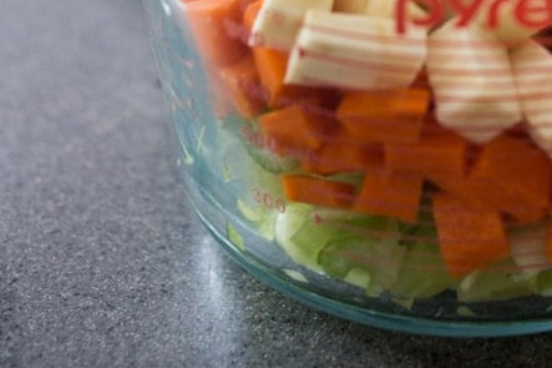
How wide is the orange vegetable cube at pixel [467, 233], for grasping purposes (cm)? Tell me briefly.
Something like 1.7 cm.
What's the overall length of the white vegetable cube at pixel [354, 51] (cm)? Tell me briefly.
Best guess, 3.0 cm.
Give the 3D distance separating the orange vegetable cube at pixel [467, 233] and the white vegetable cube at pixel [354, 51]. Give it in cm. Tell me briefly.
approx 5.2 cm
